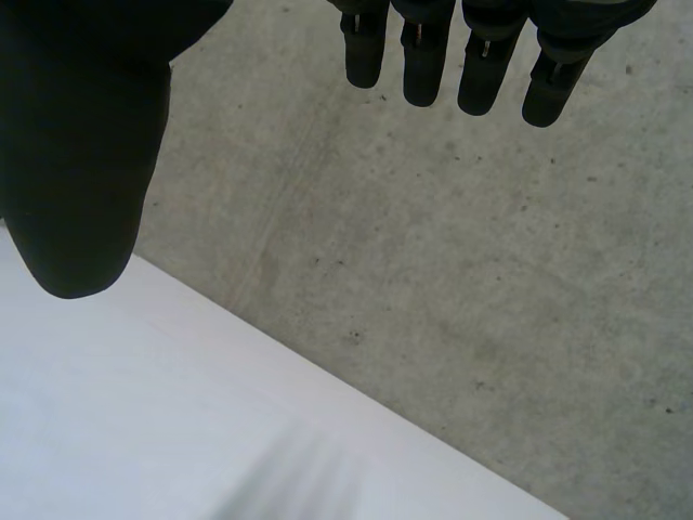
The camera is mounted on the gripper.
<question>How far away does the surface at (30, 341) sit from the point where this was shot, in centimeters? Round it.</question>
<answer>41 cm, roughly.</answer>
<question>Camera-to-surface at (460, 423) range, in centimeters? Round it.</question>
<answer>Close to 65 cm.</answer>
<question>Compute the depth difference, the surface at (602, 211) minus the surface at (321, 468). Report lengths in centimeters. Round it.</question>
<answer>14 cm more distance.</answer>
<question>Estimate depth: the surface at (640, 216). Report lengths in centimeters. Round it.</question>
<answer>Roughly 58 cm from the viewpoint.</answer>
